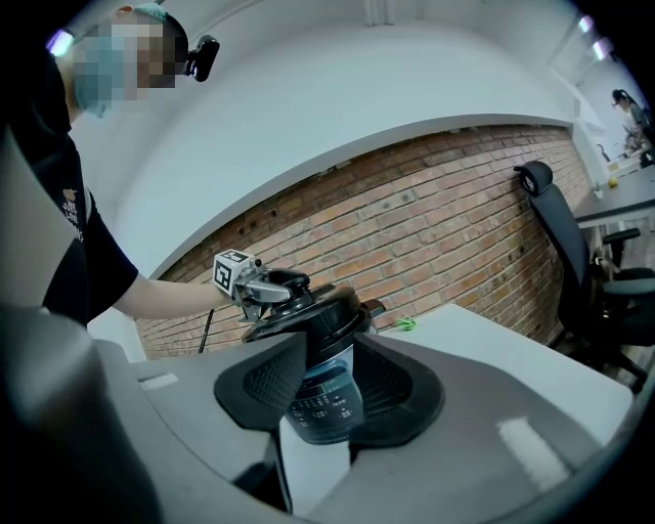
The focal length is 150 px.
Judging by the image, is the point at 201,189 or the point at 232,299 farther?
the point at 201,189

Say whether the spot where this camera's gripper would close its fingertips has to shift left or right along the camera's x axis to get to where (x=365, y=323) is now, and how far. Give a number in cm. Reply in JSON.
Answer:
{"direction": "right", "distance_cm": 6.3}

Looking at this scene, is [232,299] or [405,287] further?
[405,287]

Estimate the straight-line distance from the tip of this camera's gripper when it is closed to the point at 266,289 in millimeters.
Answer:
193

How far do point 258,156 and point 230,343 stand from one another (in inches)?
35.96

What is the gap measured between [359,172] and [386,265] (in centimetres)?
39.2

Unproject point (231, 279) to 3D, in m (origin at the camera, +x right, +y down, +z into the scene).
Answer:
(-0.192, 0.043, 0.272)

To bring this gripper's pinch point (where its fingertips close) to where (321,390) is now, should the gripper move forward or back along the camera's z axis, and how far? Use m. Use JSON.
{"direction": "forward", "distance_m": 0.051}

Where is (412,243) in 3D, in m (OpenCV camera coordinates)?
(0.312, -0.055, 0.540)

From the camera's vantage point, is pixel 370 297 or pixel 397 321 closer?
pixel 397 321

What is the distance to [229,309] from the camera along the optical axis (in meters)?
0.69

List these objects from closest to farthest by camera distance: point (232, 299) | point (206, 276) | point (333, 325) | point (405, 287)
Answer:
point (333, 325) → point (232, 299) → point (405, 287) → point (206, 276)

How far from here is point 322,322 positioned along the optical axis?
0.20 meters

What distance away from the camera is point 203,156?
0.61 m

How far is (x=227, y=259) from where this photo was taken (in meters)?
0.28

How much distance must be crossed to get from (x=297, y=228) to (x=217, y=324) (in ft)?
2.27

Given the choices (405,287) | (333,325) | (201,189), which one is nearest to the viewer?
(333,325)

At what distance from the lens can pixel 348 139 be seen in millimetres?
459

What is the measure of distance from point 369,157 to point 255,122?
565mm

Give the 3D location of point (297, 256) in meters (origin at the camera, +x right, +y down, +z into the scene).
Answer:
(-0.134, -0.006, 0.625)

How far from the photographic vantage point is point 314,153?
481mm

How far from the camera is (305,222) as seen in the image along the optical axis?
623 mm

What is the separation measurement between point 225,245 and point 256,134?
1.801 ft

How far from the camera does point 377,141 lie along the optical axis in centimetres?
49.0

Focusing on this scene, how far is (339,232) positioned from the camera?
1.954 feet

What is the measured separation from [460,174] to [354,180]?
46.9 centimetres

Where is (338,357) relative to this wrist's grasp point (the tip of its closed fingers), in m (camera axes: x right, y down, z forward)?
(0.018, 0.076, 0.074)
